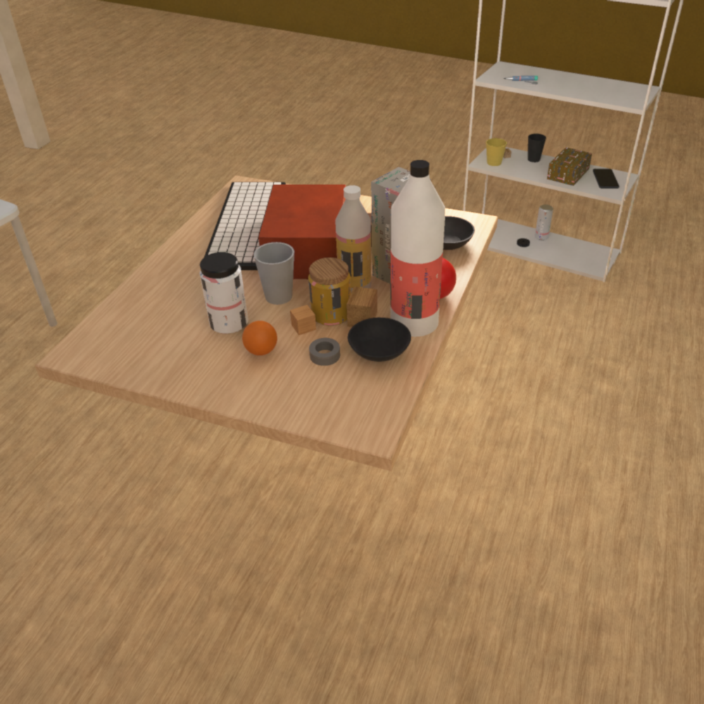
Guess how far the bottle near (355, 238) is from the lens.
The distance between the lens and the bottle near (355, 238) is 4.4 feet.
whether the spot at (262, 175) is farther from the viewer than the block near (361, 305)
Yes.
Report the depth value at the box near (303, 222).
The distance from the camera to the box near (303, 222) is 4.7 feet.
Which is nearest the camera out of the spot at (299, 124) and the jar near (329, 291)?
In the depth comparison of the spot at (299, 124) and the jar near (329, 291), the closer one is the jar near (329, 291).
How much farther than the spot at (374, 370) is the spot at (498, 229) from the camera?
Measured from the camera, the spot at (498, 229) sits behind the spot at (374, 370) by 5.6 feet.
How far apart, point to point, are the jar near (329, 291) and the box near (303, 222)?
Between the jar near (329, 291) and the box near (303, 222), the distance is 0.7 feet.
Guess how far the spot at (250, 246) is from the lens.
Seen from the camera, the spot at (250, 246) lies at a depth of 5.0 feet.
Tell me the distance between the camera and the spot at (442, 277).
The spot at (442, 277) lies at roughly 4.4 feet from the camera.
